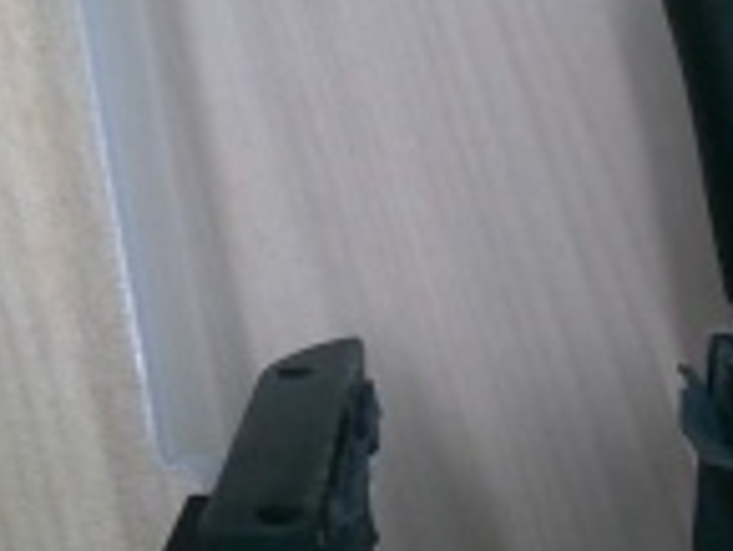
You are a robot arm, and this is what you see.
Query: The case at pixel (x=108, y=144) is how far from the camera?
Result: 12.3 centimetres
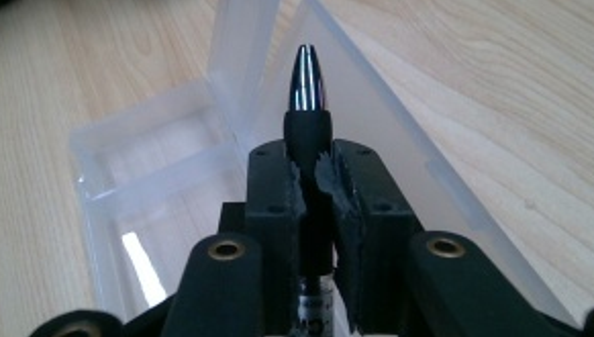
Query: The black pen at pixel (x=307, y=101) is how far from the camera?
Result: 10.0 centimetres
